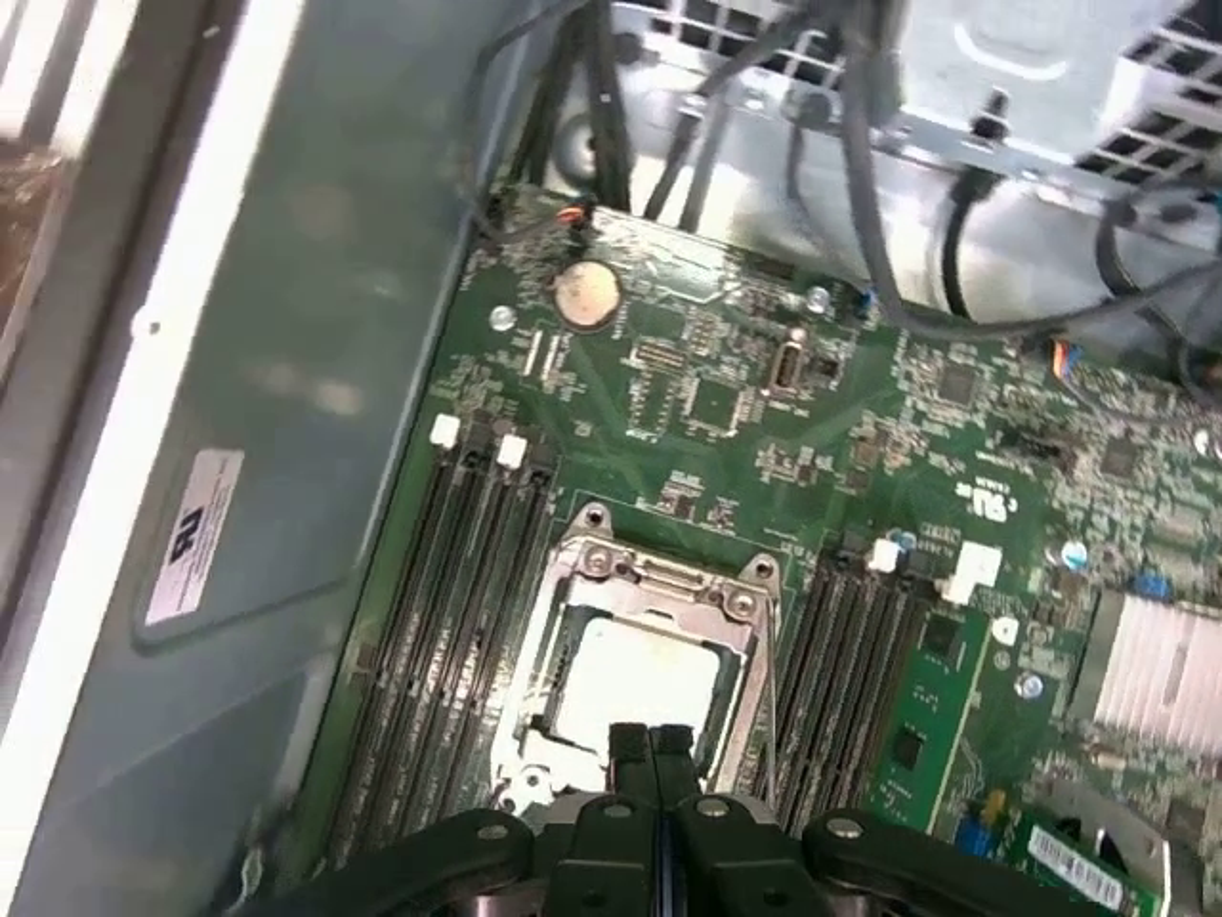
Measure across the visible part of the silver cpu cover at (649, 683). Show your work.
True size ≈ 7.5 cm
Opposite edges: (524, 647), (755, 714)
Size in pixels = √((755 − 524)² + (714 − 647)²) = 241 px
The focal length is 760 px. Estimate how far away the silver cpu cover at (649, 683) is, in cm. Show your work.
Depth = focal length × true size ÷ size in pixels = 760 × 7.5 ÷ 241 = 23.7 cm
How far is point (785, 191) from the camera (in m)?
0.258
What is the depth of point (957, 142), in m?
0.169
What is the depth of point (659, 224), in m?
0.243
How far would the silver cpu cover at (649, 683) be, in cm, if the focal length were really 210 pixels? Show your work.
Depth = focal length × true size ÷ size in pixels = 210 × 7.5 ÷ 241 = 6.5 cm
